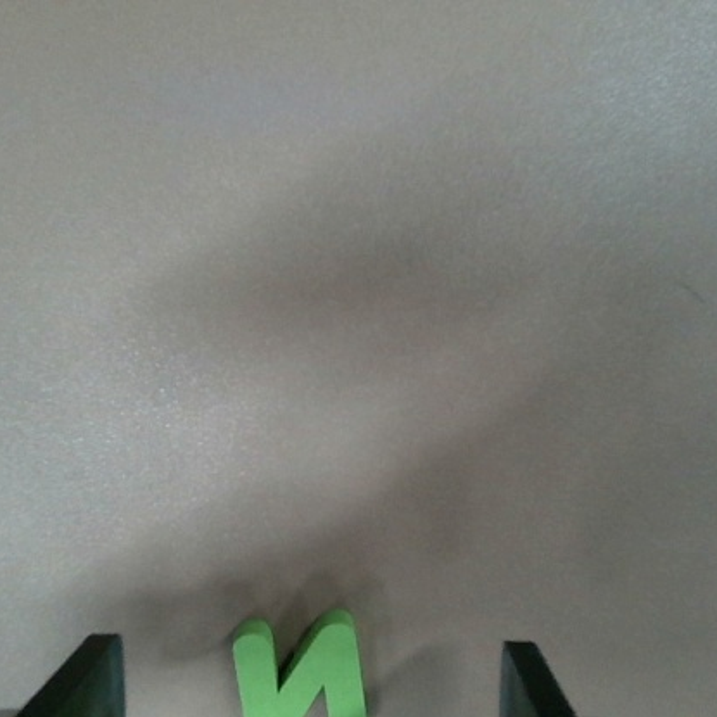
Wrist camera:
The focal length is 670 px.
Q: How far do I shift left or right to line up with the small green foam letter? Reply in plain English.
A: 0.4 cm to the right, roughly.
Q: Tell me the up/down offset of the small green foam letter relative to the end effector's line of sight in the wrist image. Reply in plain English.
A: Move 0.6 cm up.
